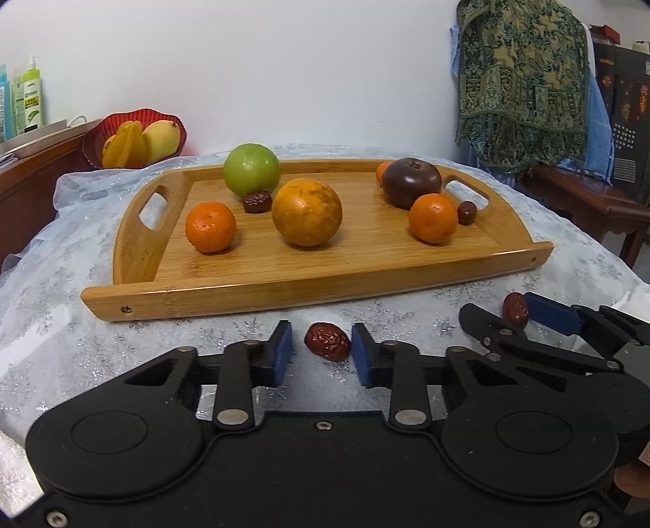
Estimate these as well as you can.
Input: the depth at point x=102, y=247 in mm? Format: JSON
Output: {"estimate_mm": 241}
Input: Can you tell if point x=295, y=351 is more than 300 millimeters away from the camera? Format: JSON
Output: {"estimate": false}
Input: If you stretched a string from point x=241, y=76 straight to point x=102, y=247, how long would it be in mm? Format: JSON
Output: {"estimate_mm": 541}
Input: Determine whether point x=425, y=330 is positioned farther from the camera than point x=383, y=29. Format: JSON
Output: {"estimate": false}
